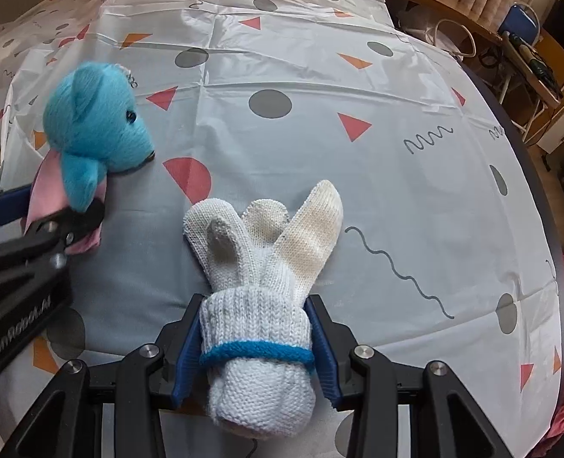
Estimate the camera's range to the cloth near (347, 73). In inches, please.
I'd say 7.8 in.
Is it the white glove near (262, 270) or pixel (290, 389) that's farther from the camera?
It's the white glove near (262, 270).
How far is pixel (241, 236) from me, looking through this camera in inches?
Roughly 4.6 in.
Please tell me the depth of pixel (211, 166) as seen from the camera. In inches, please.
Depth: 5.8 in.
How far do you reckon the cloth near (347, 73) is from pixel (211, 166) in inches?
It's about 5.9 in.
